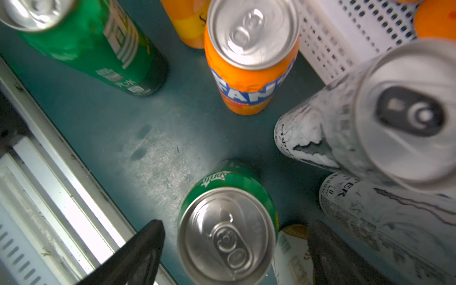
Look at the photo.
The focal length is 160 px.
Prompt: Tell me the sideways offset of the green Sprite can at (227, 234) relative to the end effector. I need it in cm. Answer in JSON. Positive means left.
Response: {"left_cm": 0.3}

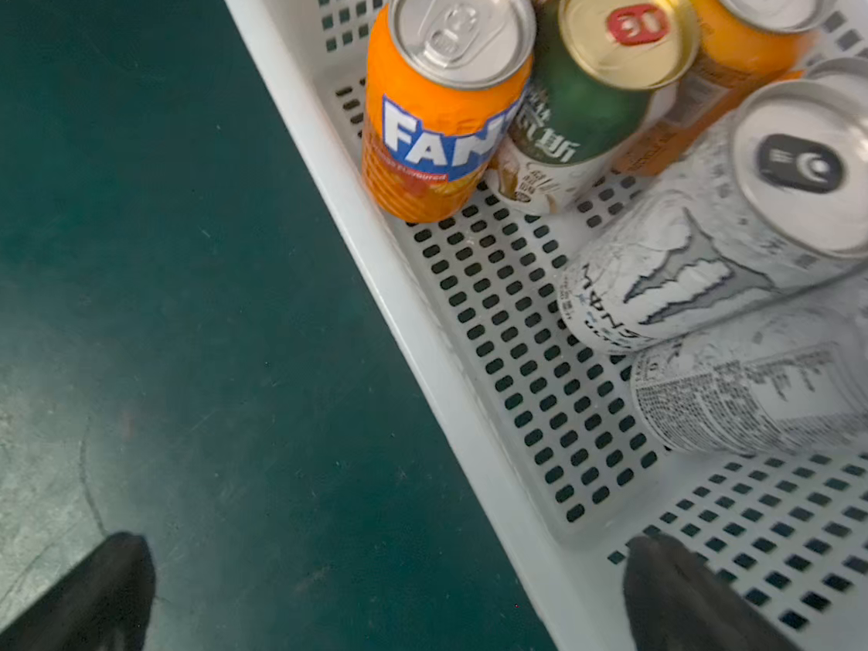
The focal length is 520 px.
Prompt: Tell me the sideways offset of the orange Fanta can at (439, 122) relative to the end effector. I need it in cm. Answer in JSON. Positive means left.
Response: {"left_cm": -2.3}

